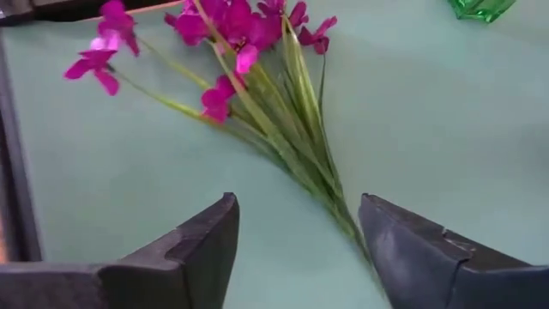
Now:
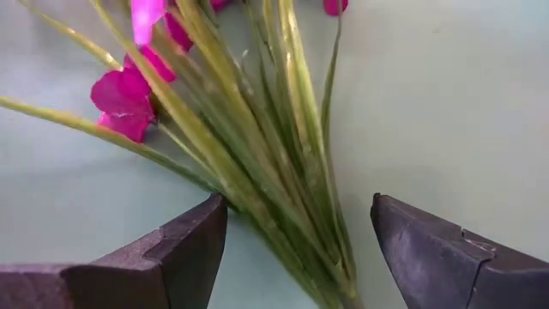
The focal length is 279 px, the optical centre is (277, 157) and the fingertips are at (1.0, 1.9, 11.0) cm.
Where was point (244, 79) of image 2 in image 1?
[280, 89]
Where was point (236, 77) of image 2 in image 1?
[277, 88]
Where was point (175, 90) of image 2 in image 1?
[249, 94]
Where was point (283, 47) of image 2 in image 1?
[297, 72]
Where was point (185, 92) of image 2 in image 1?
[253, 95]
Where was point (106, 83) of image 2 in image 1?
[208, 93]
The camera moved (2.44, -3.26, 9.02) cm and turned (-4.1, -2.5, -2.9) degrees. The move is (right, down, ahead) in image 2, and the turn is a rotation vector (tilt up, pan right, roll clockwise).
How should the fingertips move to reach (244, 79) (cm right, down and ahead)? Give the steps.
Match in image 1: (280, 89)
Lens distortion: small
Corrected for the turn = (280, 89) rotated by (4.1, 2.5, 2.9) degrees = (296, 68)
Parallax in x = 296 − 244 = 52 px
Pixels from centre = 296 − 277 = 19 px
Depth = (focal length × move right − pixels from centre × move ahead) / parallax = (279 × 2.44 − 19 × 9.02) / 52 = (680.76 − 171.38) / 52 = 509.38 / 52 = 9.8 cm
Right of the camera = (x − centre x) × depth / focal length = (244 − 277) × 9.8 / 279 = -1.2 cm
Down from the camera = (y − centre y) × depth / focal length = (79 − 157) × 9.8 / 279 = -2.7 cm
From the fingertips = (right, down, depth) − fingertips = (-1.2, -2.7, 9.8) − (1.0, 1.9, 11.0) = (-2.2, -4.6, -1.2) cm
Would closing now pinch that exact spot? no
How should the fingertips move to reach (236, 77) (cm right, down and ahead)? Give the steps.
Match in image 1: (277, 88)
Lens distortion: small
Corrected for the turn = (277, 88) rotated by (4.1, 2.5, 2.9) degrees = (293, 67)
Parallax in x = 293 − 236 = 57 px
Pixels from centre = 293 − 277 = 16 px
Depth = (focal length × move right − pixels from centre × move ahead) / parallax = (279 × 2.44 − 16 × 9.02) / 57 = (680.76 − 144.32) / 57 = 536.44 / 57 = 9.4 cm
Right of the camera = (x − centre x) × depth / focal length = (236 − 277) × 9.4 / 279 = -1.4 cm
Down from the camera = (y − centre y) × depth / focal length = (77 − 157) × 9.4 / 279 = -2.7 cm
From the fingertips = (right, down, depth) − fingertips = (-1.4, -2.7, 9.4) − (1.0, 1.9, 11.0) = (-2.4, -4.6, -1.6) cm
Would closing now pinch that exact spot? no
